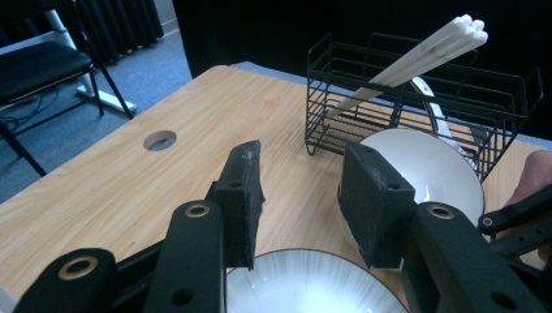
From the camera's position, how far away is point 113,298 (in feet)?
0.182

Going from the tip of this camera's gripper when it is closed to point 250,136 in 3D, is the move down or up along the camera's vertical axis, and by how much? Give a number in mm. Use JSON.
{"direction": "up", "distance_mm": 39}

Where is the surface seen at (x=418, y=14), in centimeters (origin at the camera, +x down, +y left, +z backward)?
(-51.8, -51.9, -102.2)

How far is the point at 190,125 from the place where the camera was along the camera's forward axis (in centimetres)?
45.5

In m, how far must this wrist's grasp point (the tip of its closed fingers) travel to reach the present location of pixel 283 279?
0.170

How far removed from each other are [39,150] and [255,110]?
4.681ft

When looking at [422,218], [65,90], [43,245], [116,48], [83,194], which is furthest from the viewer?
[116,48]

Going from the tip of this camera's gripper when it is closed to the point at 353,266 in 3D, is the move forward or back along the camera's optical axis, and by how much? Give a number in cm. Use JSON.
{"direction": "forward", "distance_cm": 12.6}

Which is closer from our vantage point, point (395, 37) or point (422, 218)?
point (422, 218)

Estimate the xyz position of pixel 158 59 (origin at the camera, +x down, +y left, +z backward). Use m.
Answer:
(-0.718, 0.866, -2.068)

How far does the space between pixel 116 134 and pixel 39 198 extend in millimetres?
134

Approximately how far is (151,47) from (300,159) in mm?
2272

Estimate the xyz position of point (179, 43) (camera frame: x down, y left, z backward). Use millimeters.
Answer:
(-908, 777, -2256)

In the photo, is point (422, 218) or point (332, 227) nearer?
point (422, 218)

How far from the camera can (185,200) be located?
0.346 meters

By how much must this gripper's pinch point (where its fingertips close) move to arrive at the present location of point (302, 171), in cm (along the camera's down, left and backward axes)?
(1.1, -2.6, -26.1)

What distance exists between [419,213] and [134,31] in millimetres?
2485

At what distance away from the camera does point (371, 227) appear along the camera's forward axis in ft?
0.264

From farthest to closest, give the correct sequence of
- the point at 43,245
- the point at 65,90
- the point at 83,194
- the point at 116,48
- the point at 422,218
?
the point at 116,48 → the point at 65,90 → the point at 83,194 → the point at 43,245 → the point at 422,218

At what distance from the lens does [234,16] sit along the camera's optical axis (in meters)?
1.400

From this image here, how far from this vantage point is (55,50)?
3.867 ft

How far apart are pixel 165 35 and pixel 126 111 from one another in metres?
1.372

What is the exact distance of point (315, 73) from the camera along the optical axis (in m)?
0.303

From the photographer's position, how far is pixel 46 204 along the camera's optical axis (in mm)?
347

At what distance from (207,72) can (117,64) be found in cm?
182.1

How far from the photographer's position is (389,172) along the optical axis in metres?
0.083

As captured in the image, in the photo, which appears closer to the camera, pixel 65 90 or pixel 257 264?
pixel 257 264
